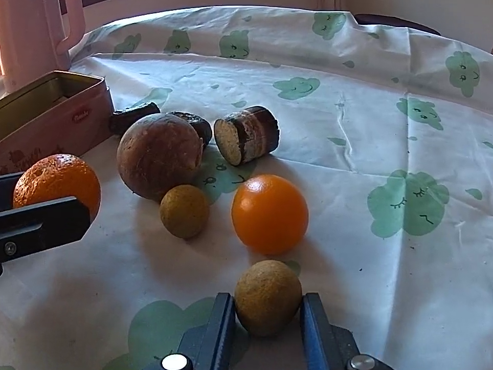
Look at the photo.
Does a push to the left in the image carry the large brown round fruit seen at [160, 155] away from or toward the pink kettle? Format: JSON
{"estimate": "toward"}
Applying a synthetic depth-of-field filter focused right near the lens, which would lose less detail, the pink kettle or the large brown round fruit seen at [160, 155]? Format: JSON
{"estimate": "the large brown round fruit"}
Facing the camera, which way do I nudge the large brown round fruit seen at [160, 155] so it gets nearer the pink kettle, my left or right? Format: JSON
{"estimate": "right"}
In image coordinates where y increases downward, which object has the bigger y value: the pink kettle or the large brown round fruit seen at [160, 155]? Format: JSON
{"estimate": "the large brown round fruit"}
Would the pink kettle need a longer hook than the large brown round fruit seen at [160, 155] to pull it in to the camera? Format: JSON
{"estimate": "yes"}
